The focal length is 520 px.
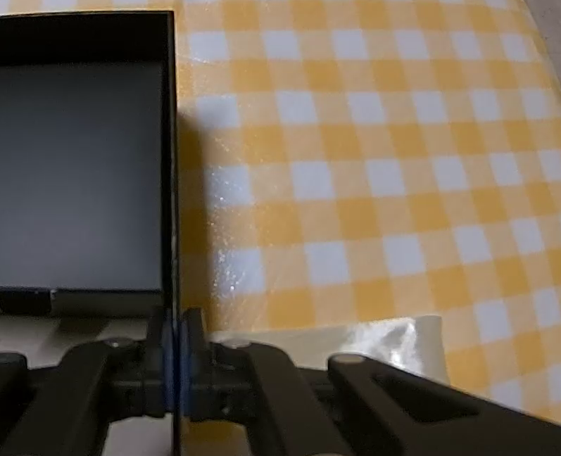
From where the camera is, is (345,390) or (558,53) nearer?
(345,390)

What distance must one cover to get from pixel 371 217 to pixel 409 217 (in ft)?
0.065

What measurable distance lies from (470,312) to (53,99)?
0.203 meters

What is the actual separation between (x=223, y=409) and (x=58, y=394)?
3.1 centimetres

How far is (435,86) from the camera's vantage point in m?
0.272

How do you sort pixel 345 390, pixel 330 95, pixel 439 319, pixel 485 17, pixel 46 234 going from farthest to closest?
pixel 485 17, pixel 330 95, pixel 439 319, pixel 46 234, pixel 345 390

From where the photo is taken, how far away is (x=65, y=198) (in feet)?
0.558

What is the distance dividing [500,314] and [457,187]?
0.066m

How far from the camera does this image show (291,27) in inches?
10.32

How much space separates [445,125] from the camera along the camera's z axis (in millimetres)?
266

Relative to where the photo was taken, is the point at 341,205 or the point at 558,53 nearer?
the point at 341,205

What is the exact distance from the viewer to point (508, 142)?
27.3 cm

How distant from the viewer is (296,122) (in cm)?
24.6

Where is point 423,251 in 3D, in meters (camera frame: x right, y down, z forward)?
(0.067, 0.011, 0.239)

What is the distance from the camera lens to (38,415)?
6.4cm

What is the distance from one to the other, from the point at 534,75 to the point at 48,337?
0.306 metres

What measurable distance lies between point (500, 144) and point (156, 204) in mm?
194

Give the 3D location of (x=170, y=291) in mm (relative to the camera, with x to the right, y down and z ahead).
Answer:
(-36, 21, 171)

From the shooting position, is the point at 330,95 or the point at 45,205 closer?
the point at 45,205

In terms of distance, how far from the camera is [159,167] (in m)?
0.180

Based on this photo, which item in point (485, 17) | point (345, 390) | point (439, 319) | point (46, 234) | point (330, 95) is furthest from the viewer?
point (485, 17)

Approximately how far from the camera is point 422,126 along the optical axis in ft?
0.860

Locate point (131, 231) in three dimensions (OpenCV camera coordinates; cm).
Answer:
(-5.0, 0.1, 17.1)
